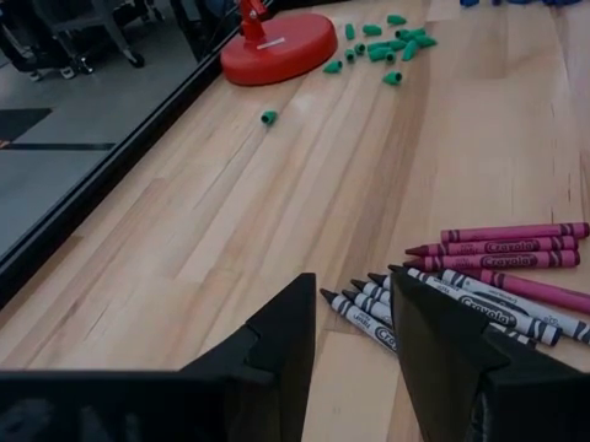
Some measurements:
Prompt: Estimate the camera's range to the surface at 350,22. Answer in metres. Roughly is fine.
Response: around 0.53 m

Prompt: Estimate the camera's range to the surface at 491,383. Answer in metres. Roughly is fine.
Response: around 0.06 m

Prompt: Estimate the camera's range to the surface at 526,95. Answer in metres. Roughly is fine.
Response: around 0.32 m

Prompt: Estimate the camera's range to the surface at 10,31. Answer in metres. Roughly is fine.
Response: around 3.47 m

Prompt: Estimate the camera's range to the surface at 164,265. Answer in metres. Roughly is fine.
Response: around 0.29 m

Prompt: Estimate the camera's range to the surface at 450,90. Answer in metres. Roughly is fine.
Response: around 0.35 m

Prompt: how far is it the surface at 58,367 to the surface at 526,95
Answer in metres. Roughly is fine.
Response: around 0.39 m

